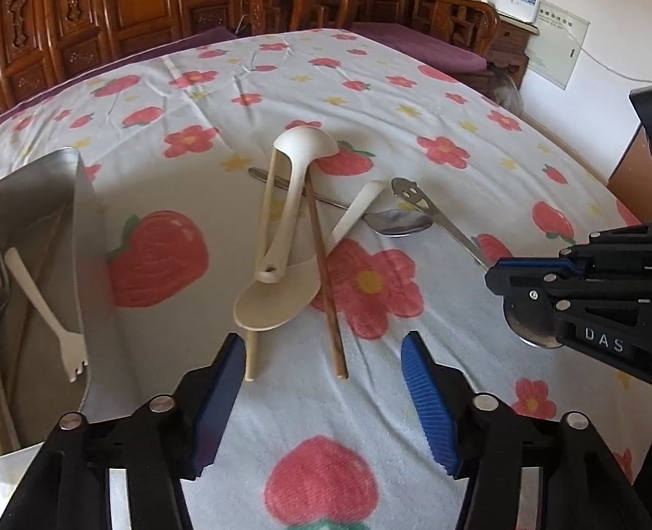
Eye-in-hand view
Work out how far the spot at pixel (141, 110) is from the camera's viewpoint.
31.7 centimeters
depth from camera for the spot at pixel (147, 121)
30.0 centimeters
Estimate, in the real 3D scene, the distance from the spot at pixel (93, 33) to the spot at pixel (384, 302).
125.3 centimeters
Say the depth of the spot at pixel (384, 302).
18.7 centimeters
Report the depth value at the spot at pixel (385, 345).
17.0 centimeters
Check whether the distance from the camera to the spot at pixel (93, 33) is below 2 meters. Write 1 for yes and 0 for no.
1
